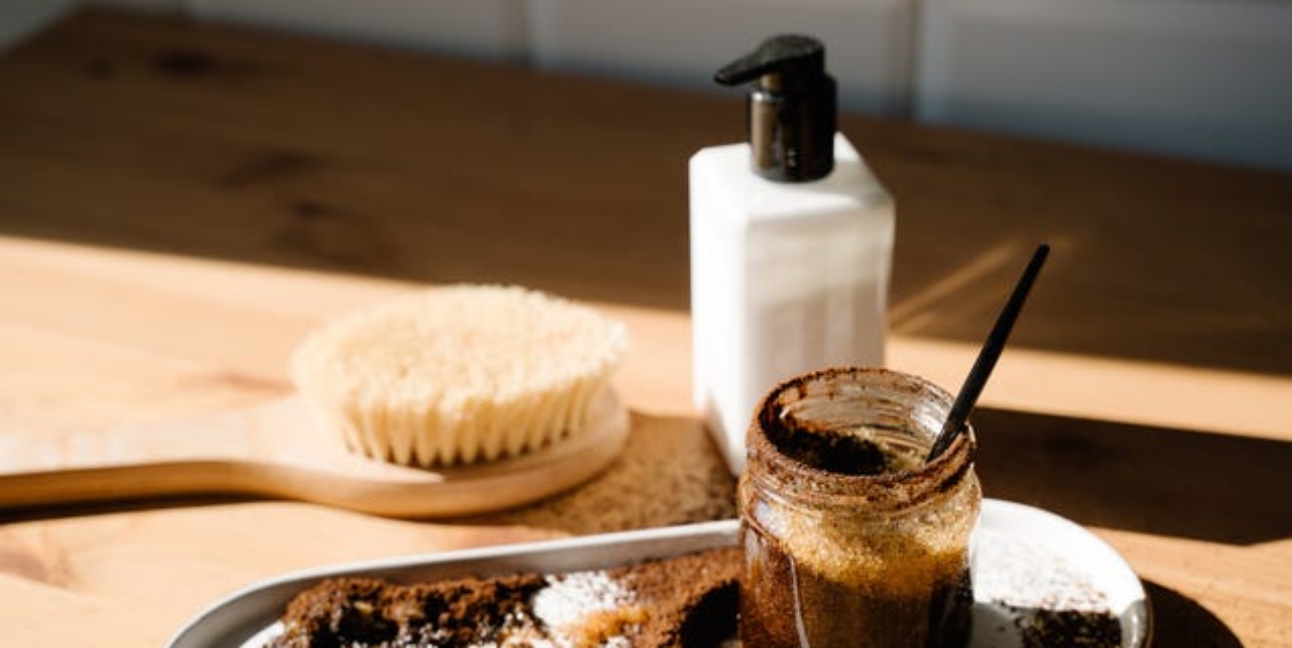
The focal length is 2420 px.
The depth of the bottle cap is 84.8 cm.
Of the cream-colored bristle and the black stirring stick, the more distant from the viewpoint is the cream-colored bristle.
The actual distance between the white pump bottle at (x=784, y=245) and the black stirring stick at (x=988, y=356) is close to 12.6 cm.
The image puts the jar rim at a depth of 75.0 cm.
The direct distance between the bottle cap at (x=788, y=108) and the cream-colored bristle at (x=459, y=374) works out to 15.5 cm.
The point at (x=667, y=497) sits 89.8 cm from the camera.
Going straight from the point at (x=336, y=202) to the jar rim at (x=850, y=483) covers 43.0 cm.
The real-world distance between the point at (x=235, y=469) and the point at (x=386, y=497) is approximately 6.0 cm.
